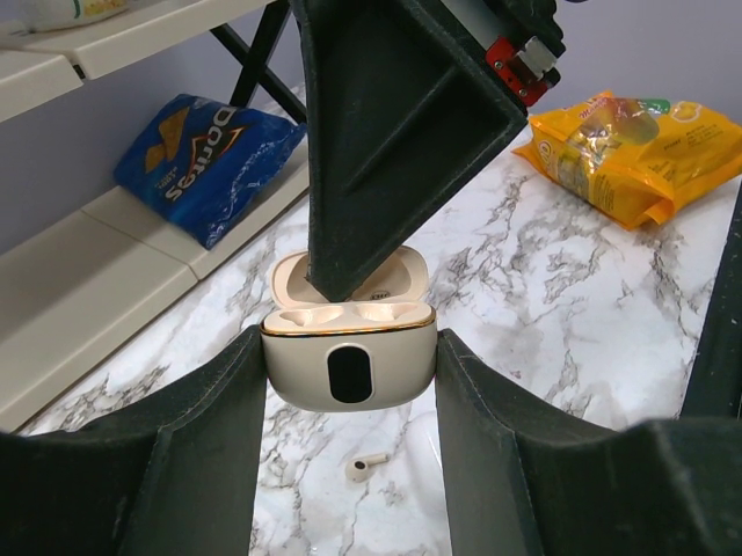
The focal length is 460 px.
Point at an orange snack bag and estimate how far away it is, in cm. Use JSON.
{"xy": [640, 159], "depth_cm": 41.6}
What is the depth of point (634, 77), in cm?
58.0
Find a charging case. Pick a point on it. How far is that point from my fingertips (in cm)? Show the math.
Where the fingertips would meet: pixel (354, 340), depth ≈ 14.9 cm
Charging case: pixel (359, 353), depth ≈ 12.8 cm
Ahead = object depth - fingertip depth = 12.8 - 14.9 = -2.1 cm
Right of the fingertips ≈ 0.2 cm
Down from the fingertips ≈ 0.1 cm
Total distance = sqrt(ahead^2 + right^2 + down^2) = sqrt((-2.1)^2 + 0.2^2 + 0.1^2) = 2.1 cm
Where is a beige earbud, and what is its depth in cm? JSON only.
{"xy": [359, 466], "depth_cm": 30.8}
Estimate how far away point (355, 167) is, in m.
0.136
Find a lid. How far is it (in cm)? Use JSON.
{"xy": [400, 278], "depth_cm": 15.0}
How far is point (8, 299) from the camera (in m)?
0.473
